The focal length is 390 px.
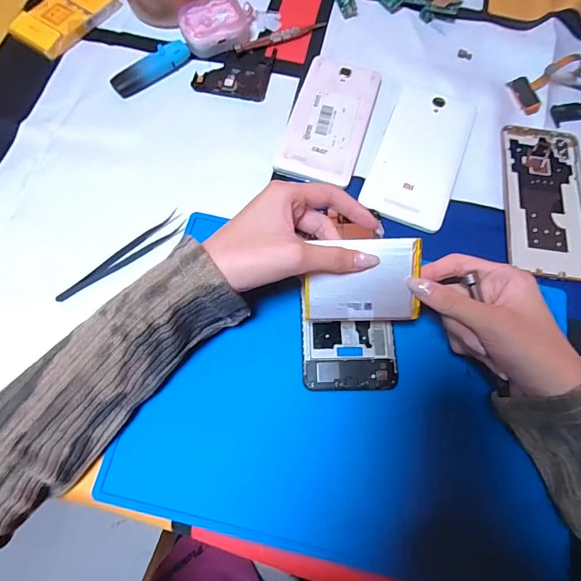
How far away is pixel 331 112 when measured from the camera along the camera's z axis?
1.201 feet

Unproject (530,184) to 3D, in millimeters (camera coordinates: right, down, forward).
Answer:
(220, -97, 353)

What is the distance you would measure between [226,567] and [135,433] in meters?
0.22

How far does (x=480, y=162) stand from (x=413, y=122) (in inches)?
2.87

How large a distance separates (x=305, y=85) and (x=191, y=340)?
27.4 centimetres

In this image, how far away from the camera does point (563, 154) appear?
36.7cm

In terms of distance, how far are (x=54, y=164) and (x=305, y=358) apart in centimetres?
28.9

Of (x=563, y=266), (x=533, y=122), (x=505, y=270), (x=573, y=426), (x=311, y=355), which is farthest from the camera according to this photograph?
(x=533, y=122)

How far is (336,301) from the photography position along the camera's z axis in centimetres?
27.7

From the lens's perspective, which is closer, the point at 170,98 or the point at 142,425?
the point at 142,425

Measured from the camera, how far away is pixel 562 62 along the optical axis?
37.3 cm

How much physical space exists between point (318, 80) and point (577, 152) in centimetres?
25.7

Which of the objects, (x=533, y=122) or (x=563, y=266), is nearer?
(x=563, y=266)

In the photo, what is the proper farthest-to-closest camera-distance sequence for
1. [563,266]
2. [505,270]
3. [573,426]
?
[563,266]
[505,270]
[573,426]

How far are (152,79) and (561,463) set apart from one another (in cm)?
46.5

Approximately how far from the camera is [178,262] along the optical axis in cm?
22.9

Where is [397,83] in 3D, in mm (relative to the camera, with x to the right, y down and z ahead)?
(107, -206, 384)

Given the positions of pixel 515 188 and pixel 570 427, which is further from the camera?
pixel 515 188

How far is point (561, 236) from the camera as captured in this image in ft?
1.11

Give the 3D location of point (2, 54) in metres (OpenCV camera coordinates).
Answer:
(-0.292, -0.239, 0.390)

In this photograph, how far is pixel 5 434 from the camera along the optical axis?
0.22m

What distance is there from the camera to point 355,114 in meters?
0.37

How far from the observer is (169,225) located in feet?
1.09
